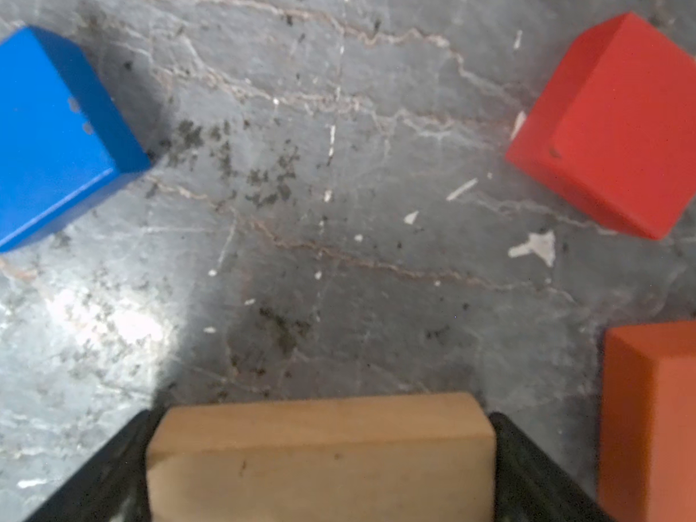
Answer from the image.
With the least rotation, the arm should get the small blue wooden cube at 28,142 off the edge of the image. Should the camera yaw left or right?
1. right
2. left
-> 1
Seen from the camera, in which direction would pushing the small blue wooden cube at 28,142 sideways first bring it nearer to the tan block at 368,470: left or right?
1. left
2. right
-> 2
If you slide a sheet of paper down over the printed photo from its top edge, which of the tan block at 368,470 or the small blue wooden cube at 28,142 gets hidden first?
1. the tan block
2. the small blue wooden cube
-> 2
